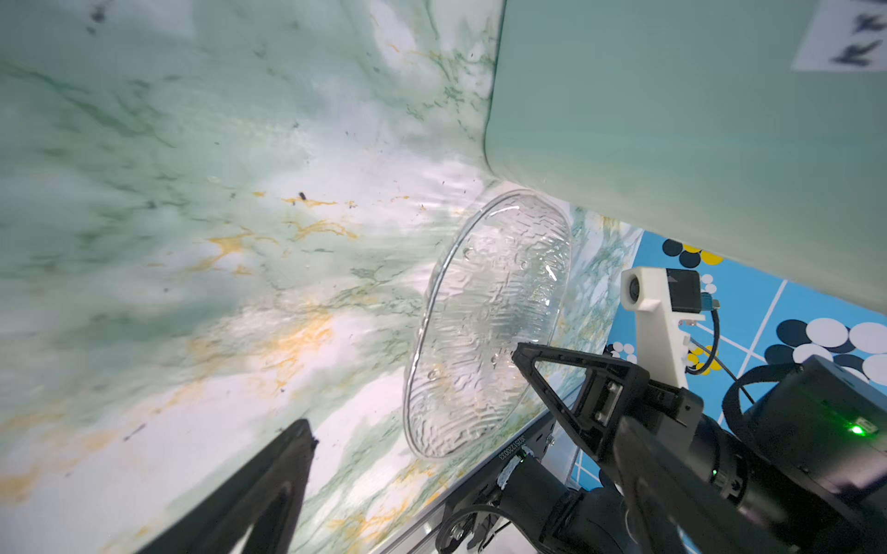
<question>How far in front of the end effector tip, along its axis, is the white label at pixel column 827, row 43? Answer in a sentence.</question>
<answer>Only counting the approach direction, the white label at pixel column 827, row 43 is forward of the fingertip plane by 1.3 inches.</answer>
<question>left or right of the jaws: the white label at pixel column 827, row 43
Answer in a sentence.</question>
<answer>To line up with the white label at pixel column 827, row 43, the gripper must shift right.</answer>
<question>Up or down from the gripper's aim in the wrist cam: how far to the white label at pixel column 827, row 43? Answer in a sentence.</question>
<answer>In the eye-in-hand camera, the up/down gap between the gripper's aim and the white label at pixel column 827, row 43 is 3.9 inches up.</answer>
